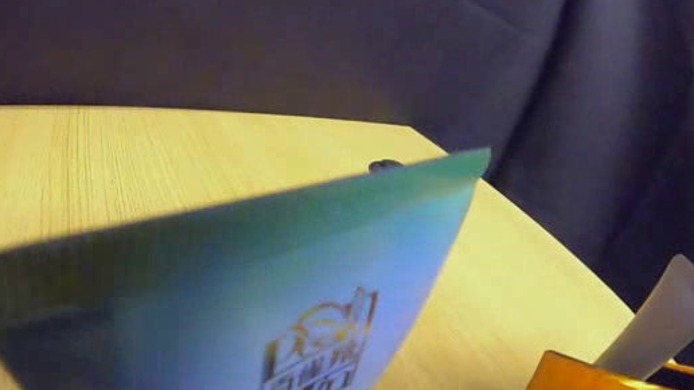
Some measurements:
Prompt: More than 20 in between the camera and the spot at <495, 131>? Write 1 for yes and 0 for no.
Response: 1

Prompt: Which one is more distant from the lens: the spot at <82, 70> or the large green-and-white tube at <227, 351>?
Response: the spot at <82, 70>

Prompt: Work out how far the spot at <225, 237> is from the spot at <466, 39>. Give it in inches. No need to be exact.
Response: 22 in

